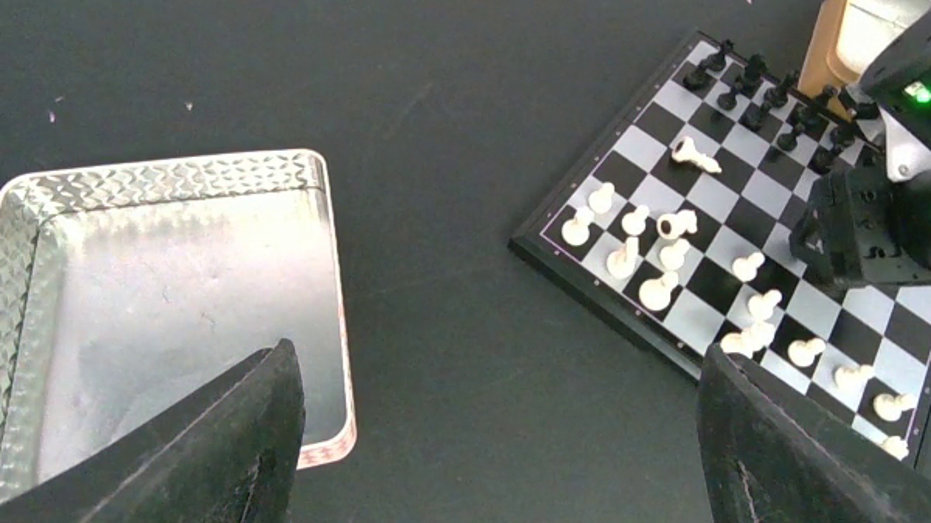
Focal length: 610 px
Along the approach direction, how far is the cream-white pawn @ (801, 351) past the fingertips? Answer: The approach-axis offset between the TCP and the cream-white pawn @ (801, 351) is 22.5 centimeters.
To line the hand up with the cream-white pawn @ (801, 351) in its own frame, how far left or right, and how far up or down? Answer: In the gripper frame, pointing the fingers straight at the cream-white pawn @ (801, 351) calls for a shift of 18.6 centimeters right and 19.4 centimeters down.
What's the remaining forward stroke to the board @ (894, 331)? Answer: In the pointing direction, the distance still to close between the jaws and the board @ (894, 331) is 25.2 centimeters.
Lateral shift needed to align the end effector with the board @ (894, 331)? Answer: Lining my fingers up with the board @ (894, 331) takes a sideways move of 26.3 centimeters right.
